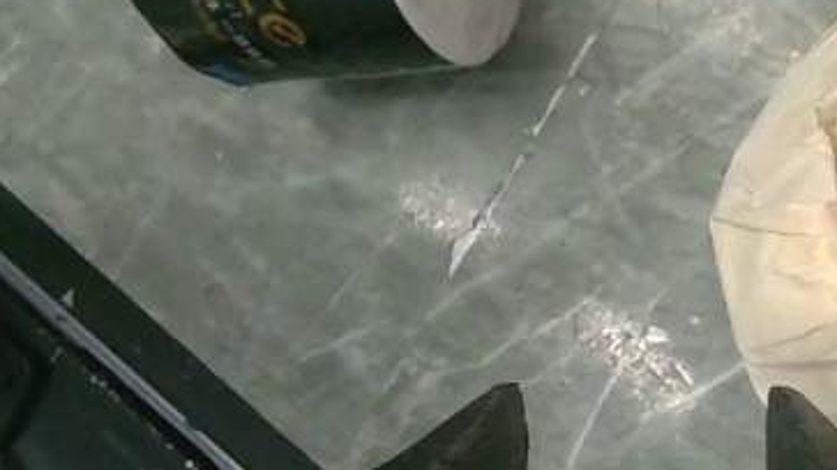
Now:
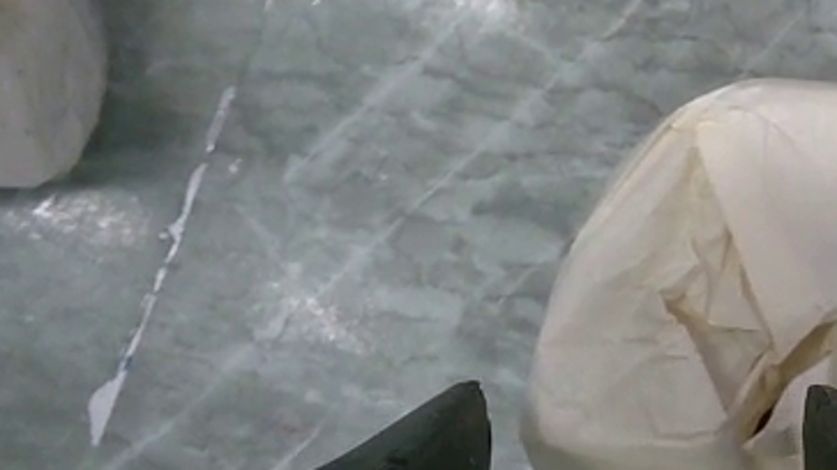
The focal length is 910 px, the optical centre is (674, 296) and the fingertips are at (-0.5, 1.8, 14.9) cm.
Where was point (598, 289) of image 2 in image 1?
[780, 115]
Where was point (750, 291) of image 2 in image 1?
out of view
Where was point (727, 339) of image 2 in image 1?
out of view
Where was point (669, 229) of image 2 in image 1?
[836, 78]
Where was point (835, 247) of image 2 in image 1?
out of view
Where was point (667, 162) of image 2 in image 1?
out of view
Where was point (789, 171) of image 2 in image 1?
out of view
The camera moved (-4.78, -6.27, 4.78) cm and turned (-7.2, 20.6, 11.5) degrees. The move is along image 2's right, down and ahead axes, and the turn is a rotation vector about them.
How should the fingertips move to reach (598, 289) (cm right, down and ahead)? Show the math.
In image 1: (780, 115)
Lens distortion: small
Corrected for the turn = (780, 115) rotated by (7.2, -20.6, -11.5) degrees = (394, 0)
Disparity in y = 0 - 289 = -289 px
Pixels from centre = 0 - 296 = -296 px
Depth = (focal length * move down - pixels from centre * move ahead) / disparity = (910 * (-6.27) - (-296) * 4.78) / (-289) = (-5705.7 - (-1414.88)) / (-289) = -4290.82 / (-289) = 14.8 cm
Right of the camera = (x - centre x) * depth / focal length = (598 - 674) * 14.8 / 910 = -1.2 cm
Down from the camera = (y - centre y) * depth / focal length = (289 - 296) * 14.8 / 910 = -0.1 cm
Offset = (right, down, depth) - fingertips = (-1.2, -0.1, 14.8) - (-0.5, 1.8, 14.9) = (-0.7, -1.9, -0.1) cm
Between the fingers? maybe
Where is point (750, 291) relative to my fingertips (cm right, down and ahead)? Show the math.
In image 1: out of view, so can't triangulate
Depth by eye ~ 14.7 cm
Right of the camera = (x - centre x) * depth / focal length = (750 - 674) * 14.7 / 910 = 1.2 cm
Down from the camera = (y - centre y) * depth / focal length = (291 - 296) * 14.7 / 910 = -0.1 cm
Offset = (right, down, depth) - fingertips = (1.2, -0.1, 14.7) - (-0.5, 1.8, 14.9) = (1.7, -1.9, -0.2) cm
Between the fingers? maybe
